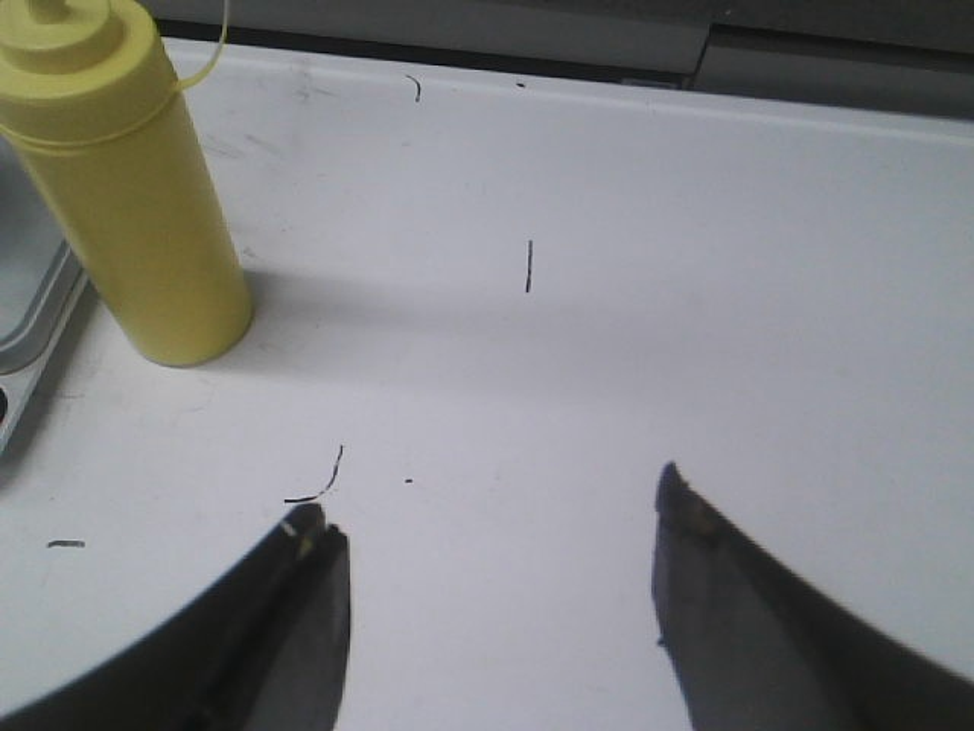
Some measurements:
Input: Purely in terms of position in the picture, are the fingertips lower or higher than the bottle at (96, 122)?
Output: Lower.
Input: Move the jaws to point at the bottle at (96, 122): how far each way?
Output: 132 mm left; 53 mm up.
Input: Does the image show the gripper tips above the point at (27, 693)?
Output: Yes.
